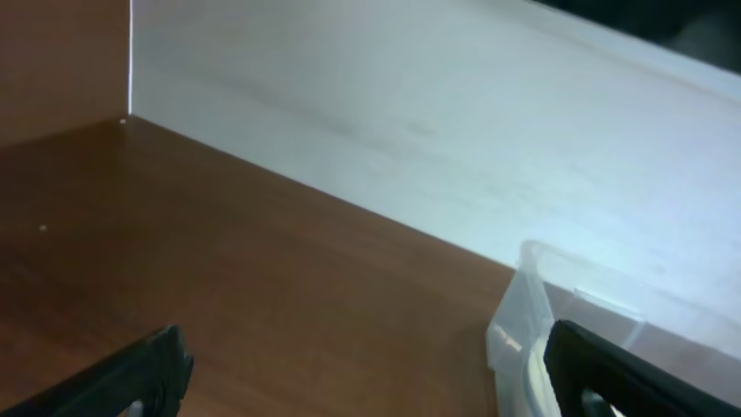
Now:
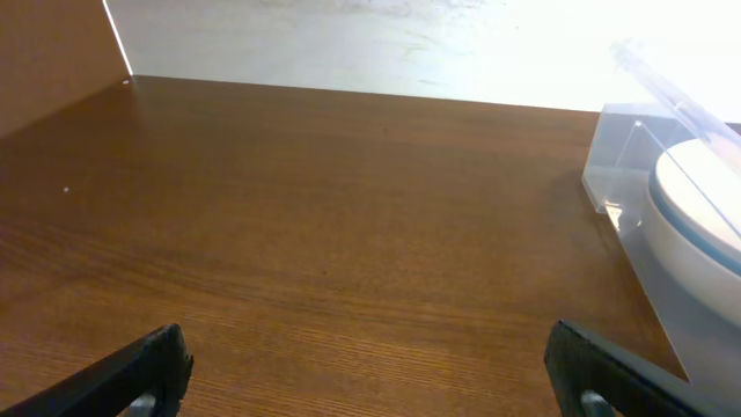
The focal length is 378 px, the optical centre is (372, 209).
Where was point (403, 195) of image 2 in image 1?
[343, 312]
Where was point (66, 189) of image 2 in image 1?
[43, 227]
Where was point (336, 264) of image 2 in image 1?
[273, 368]
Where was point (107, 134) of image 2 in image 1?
[93, 175]
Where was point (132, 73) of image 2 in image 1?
[130, 112]
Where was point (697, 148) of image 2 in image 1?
hidden
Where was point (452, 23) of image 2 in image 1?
[419, 170]
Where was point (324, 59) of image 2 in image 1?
[309, 160]
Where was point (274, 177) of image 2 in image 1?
[239, 266]
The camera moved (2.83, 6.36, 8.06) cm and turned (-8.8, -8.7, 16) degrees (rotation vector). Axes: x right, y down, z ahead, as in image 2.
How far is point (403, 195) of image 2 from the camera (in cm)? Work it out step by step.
Same point in image 1: (343, 312)
Lens distortion: small
With the camera's turn undone = (343, 312) rotated by (8.8, 8.7, -16) degrees = (421, 249)
Parallax in y = 249 - 195 = 54 px
Pixels from centre = 249 - 209 = 40 px
Depth = (focal length * move down - pixels from centre * move ahead) / parallax = (378 * 6.36 - 40 * 8.06) / 54 = (2404.08 - 322.4) / 54 = 2081.68 / 54 = 38.5 cm
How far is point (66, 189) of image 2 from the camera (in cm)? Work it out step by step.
Same point in image 1: (43, 227)
Lens distortion: small
With the camera's turn undone = (43, 227) rotated by (8.8, 8.7, -16) degrees = (143, 243)
Parallax in x = 143 - 66 = 77 px
Pixels from centre = 143 - 372 = -229 px
Depth = (focal length * move right - pixels from centre * move ahead) / parallax = (378 * 2.83 - (-229) * 8.06) / 77 = (1069.74 - (-1845.74)) / 77 = 2915.48 / 77 = 37.9 cm
